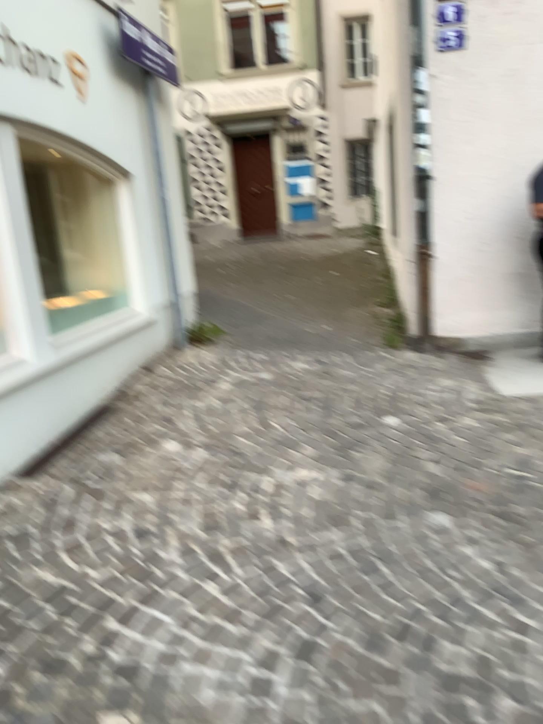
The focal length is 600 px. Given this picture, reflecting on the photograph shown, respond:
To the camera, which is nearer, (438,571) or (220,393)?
(438,571)

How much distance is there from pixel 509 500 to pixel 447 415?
0.99 m

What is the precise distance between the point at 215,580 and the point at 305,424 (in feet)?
5.08

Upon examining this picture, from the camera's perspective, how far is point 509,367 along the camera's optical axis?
4.61 meters

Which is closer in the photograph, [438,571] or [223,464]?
[438,571]

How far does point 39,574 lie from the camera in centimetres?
238

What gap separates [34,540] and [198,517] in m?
0.71

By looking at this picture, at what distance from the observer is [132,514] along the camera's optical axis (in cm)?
277

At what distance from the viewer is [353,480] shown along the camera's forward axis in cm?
303

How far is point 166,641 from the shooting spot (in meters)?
2.01

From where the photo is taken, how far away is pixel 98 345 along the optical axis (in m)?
4.20

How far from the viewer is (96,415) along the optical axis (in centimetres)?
400

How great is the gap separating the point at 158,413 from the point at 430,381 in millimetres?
1957

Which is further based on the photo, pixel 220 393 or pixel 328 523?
pixel 220 393

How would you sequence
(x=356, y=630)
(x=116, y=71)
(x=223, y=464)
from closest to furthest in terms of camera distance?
(x=356, y=630), (x=223, y=464), (x=116, y=71)

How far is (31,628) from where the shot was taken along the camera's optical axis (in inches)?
82.4

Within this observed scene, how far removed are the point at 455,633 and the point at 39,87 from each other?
3553 mm

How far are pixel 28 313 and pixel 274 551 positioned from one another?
78.9 inches

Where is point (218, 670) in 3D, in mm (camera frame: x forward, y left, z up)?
(1883, 173, -979)

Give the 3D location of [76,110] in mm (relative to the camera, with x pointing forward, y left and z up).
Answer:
(3955, 1300, 1654)

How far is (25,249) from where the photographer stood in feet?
11.1

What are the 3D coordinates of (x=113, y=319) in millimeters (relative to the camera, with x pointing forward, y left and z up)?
(4645, 1241, 313)

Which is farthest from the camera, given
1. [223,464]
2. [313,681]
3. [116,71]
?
[116,71]
